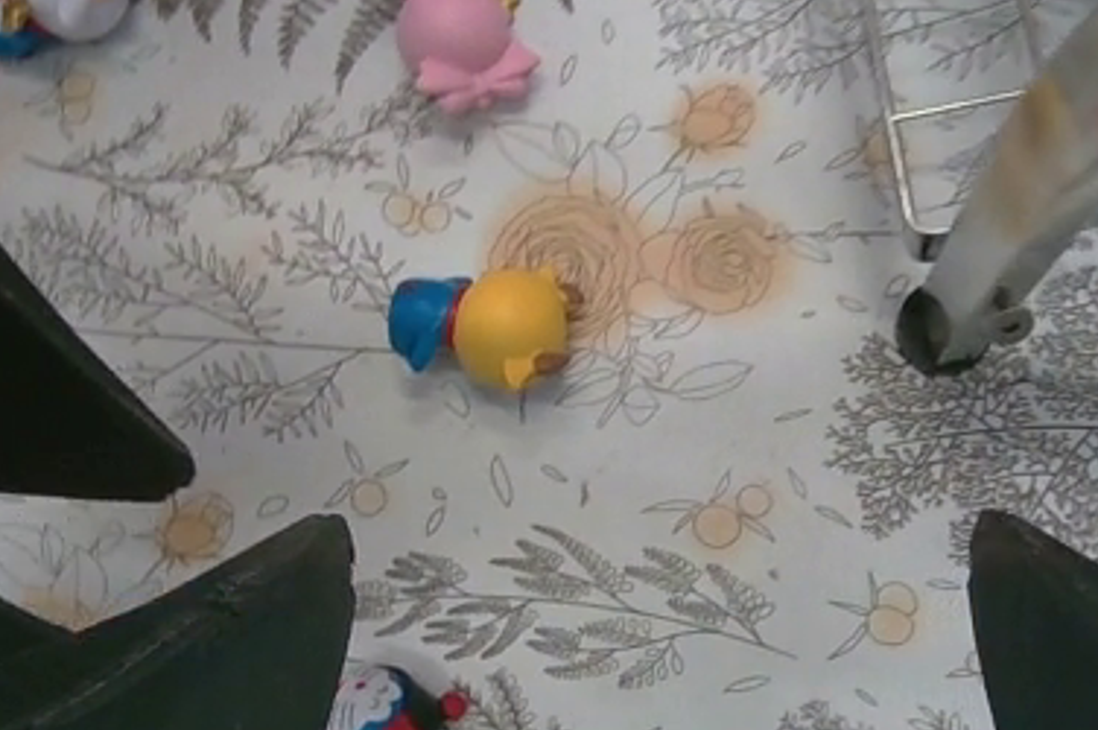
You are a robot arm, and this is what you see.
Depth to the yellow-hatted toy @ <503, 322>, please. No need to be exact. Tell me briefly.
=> That's 0.27 meters.
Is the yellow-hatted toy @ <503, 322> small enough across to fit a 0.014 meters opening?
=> nope
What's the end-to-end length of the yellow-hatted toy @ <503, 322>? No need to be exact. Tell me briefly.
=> It's about 0.04 meters long.
